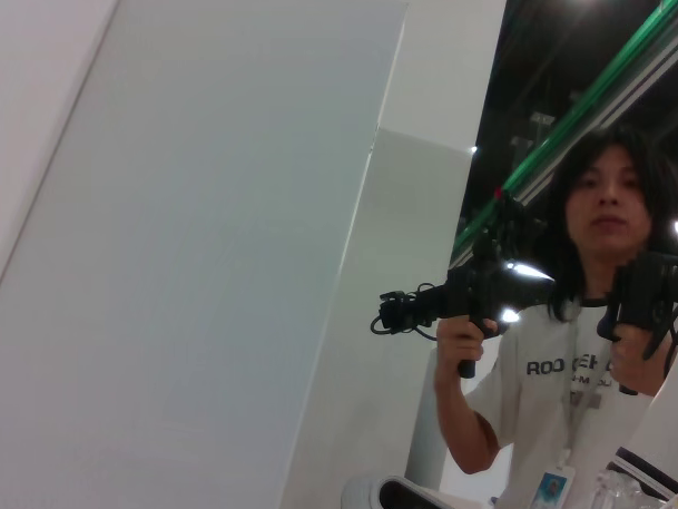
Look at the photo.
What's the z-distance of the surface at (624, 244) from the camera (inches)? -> Approximately 41.7 inches.
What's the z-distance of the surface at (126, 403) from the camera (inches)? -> Approximately 30.4 inches.
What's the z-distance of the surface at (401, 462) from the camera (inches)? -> Approximately 72.4 inches.
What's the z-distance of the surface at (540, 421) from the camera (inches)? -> Approximately 40.3 inches.
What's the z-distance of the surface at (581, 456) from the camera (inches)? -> Approximately 36.2 inches.
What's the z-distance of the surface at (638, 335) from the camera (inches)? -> Approximately 33.8 inches.
